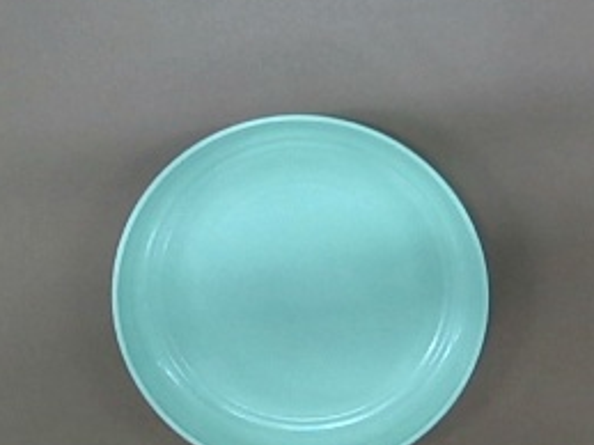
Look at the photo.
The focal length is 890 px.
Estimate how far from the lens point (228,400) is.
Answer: approximately 506 mm
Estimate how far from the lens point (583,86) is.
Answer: approximately 462 mm
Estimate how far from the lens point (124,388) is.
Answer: approximately 517 mm
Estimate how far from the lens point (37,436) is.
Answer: approximately 527 mm
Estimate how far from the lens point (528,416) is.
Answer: approximately 505 mm
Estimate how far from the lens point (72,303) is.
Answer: approximately 508 mm
